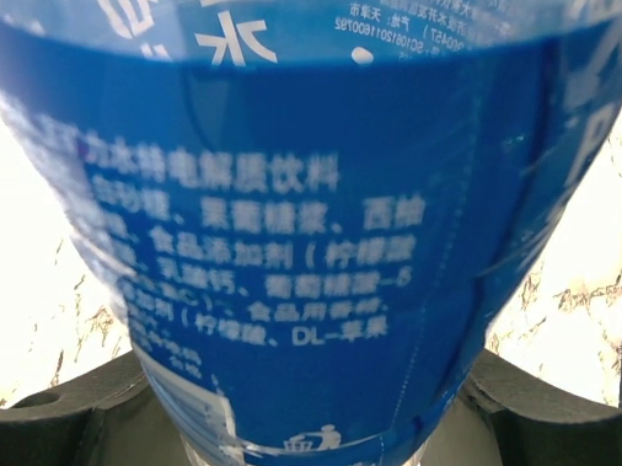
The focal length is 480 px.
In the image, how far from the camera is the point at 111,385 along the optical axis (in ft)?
0.269

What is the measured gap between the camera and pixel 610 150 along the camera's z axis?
352 mm

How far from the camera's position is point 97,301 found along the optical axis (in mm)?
286

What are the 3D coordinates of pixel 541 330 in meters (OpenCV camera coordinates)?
(0.139, 0.059, 0.281)

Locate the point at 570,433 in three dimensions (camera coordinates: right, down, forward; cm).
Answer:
(2.5, 1.9, 4.4)

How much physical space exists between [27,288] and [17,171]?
89 mm

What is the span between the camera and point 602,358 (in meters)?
0.272

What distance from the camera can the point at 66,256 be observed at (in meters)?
0.300

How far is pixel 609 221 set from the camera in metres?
0.320

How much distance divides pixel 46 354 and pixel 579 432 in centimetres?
28.8

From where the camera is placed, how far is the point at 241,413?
70 millimetres

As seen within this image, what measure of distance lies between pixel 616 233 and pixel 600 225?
0.011 m

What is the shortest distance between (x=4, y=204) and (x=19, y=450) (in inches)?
12.63

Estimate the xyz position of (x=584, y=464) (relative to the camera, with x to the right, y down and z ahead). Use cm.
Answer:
(2.5, 2.1, 4.2)

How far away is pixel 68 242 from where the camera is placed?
0.305 m

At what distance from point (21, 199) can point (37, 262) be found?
0.050 meters

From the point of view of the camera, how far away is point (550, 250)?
308mm
